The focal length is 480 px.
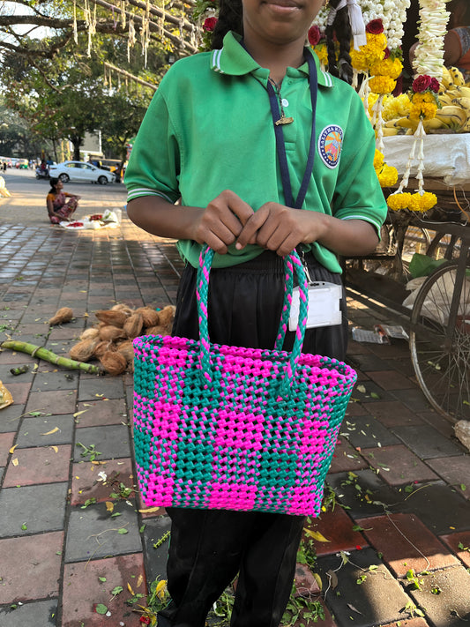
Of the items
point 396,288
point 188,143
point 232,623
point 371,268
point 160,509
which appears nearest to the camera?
point 188,143

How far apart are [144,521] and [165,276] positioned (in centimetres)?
462

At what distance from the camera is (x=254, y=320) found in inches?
43.9

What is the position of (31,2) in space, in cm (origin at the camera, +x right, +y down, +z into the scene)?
(-366, -559, 855)

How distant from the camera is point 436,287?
10.3 feet

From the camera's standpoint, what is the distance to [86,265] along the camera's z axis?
685 cm

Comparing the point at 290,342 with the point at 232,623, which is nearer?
the point at 290,342

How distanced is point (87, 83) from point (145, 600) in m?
21.6

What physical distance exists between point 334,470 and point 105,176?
29337 mm

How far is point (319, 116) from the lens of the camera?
3.55 ft

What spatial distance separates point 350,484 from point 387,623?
76 centimetres

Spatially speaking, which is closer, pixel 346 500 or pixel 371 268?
pixel 346 500

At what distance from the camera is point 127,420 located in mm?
2814

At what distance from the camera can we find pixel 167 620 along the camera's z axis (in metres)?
1.38

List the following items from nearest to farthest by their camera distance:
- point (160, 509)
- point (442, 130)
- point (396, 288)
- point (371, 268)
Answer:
point (160, 509) < point (442, 130) < point (396, 288) < point (371, 268)

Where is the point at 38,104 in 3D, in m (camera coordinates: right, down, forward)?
(-6.51, -6.92, 15.76)

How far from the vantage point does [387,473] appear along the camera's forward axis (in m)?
2.46

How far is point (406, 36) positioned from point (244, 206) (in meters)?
3.61

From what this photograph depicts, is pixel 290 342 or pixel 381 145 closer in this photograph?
pixel 290 342

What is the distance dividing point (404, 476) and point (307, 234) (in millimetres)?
1894

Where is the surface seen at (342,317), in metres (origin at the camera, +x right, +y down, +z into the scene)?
(0.28, 0.01, 1.23)

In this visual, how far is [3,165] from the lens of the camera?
35719 mm

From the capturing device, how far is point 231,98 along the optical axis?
1039 millimetres
